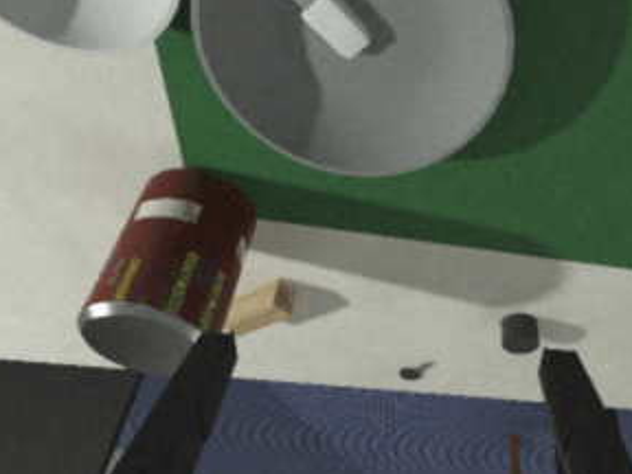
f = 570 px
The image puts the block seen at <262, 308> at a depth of 44.0 centimetres.
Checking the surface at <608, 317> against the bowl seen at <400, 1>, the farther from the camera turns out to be the surface at <608, 317>.
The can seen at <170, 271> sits 31.9 centimetres from the camera.
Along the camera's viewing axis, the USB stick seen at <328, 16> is 26.6 centimetres out.
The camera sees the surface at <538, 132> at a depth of 30.3 centimetres.
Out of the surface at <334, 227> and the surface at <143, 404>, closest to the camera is the surface at <334, 227>.
